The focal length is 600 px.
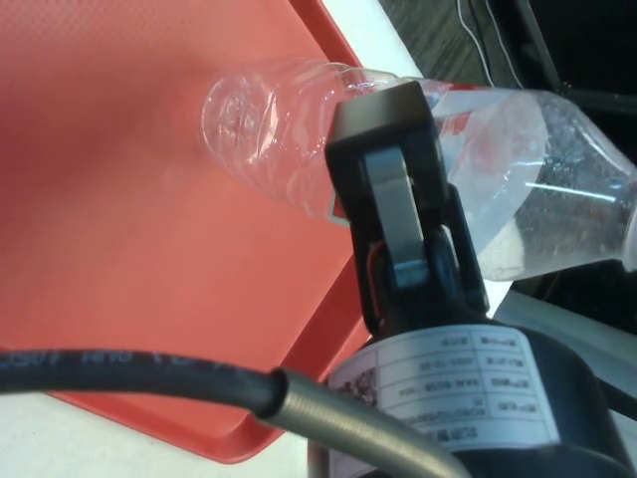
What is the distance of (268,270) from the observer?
1.275 ft

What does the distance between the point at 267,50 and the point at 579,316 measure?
4.434ft

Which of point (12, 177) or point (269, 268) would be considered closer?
point (12, 177)

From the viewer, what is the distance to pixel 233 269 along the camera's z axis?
36.9 cm

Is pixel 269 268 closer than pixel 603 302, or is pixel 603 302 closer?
pixel 269 268

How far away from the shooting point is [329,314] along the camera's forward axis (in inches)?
17.02

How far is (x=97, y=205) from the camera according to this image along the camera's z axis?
0.30 m

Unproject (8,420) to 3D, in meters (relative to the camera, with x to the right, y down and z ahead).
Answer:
(-0.154, 0.084, 0.301)

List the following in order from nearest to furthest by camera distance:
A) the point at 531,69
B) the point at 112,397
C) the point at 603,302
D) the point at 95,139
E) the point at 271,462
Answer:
1. the point at 95,139
2. the point at 112,397
3. the point at 271,462
4. the point at 531,69
5. the point at 603,302

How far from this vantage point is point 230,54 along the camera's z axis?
32.5 centimetres

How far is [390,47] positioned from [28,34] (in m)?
0.23

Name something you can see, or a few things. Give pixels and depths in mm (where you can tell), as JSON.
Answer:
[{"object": "tray", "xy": [109, 239], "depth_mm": 309}, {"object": "bottle", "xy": [264, 124]}]

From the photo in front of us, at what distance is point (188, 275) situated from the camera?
34.8 centimetres

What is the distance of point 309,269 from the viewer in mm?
414

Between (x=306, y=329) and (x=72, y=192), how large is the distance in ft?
0.64

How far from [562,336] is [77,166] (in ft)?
4.08

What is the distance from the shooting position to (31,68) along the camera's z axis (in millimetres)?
262

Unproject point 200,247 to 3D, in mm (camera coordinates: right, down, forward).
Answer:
(-69, -1, 348)
